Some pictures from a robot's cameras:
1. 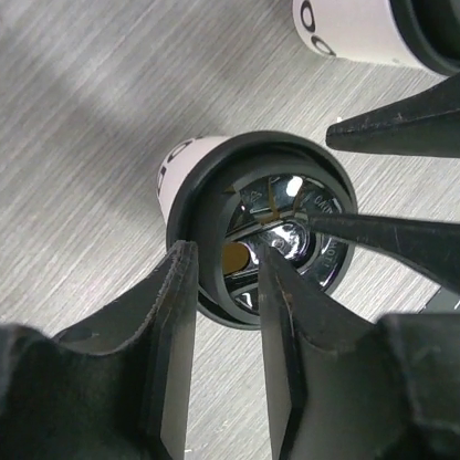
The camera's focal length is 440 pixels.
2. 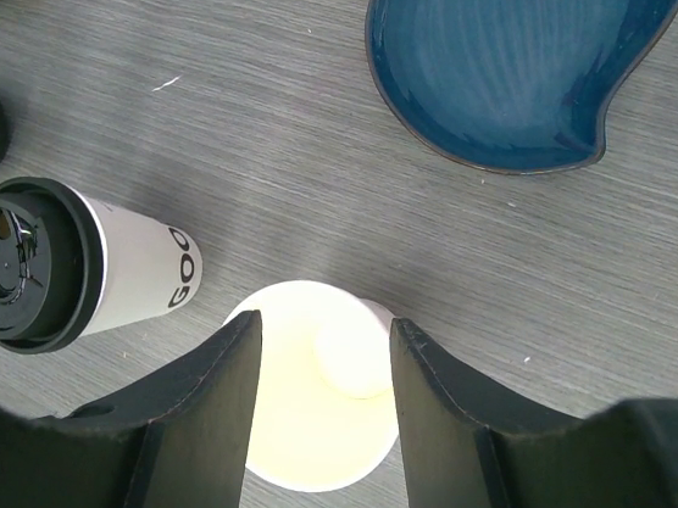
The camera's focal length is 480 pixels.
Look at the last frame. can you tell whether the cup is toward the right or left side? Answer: left
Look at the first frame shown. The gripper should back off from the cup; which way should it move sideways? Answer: left
